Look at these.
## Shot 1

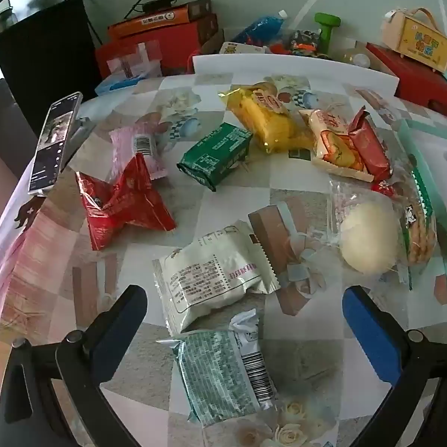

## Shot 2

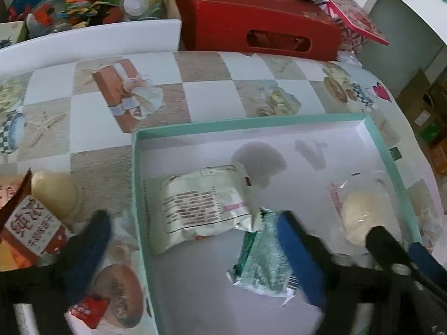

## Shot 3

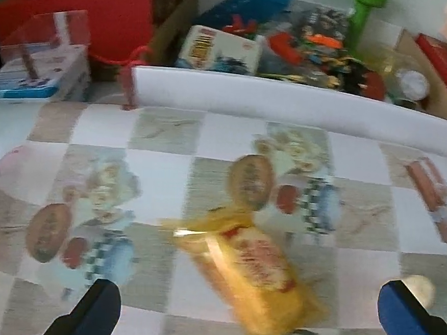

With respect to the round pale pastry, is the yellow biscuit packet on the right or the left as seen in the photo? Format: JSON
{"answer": "left"}
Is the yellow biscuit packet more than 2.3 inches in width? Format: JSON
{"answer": false}
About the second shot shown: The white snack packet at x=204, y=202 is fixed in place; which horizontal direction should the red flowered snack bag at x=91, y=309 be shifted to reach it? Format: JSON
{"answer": "right"}
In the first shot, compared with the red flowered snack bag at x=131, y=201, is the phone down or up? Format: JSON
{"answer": "up"}
